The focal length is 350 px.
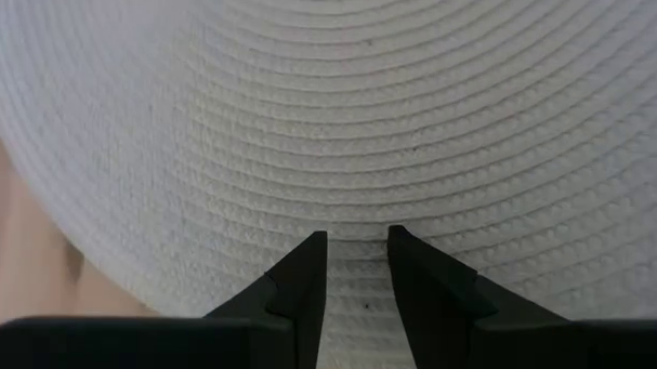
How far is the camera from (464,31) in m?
0.108

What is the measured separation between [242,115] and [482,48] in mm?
79

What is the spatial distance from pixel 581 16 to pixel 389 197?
0.249ft

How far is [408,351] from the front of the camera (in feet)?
0.334

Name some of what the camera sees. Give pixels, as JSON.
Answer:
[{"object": "placemat", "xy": [338, 118]}]

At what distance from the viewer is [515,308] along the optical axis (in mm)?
60

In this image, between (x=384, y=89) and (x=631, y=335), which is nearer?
(x=631, y=335)

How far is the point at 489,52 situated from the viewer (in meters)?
0.106

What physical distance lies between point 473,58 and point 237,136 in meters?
0.080

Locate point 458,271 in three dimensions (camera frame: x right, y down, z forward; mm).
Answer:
(29, 19, 77)

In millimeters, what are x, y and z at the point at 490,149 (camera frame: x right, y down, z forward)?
(49, -11, 106)

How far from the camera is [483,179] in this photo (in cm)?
10.6

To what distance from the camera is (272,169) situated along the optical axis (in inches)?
4.60

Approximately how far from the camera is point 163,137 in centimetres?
12.4

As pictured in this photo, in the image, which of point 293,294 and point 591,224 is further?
point 591,224

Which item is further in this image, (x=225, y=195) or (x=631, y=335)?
(x=225, y=195)

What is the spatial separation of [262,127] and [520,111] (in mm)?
81

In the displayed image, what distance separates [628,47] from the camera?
9.7 centimetres
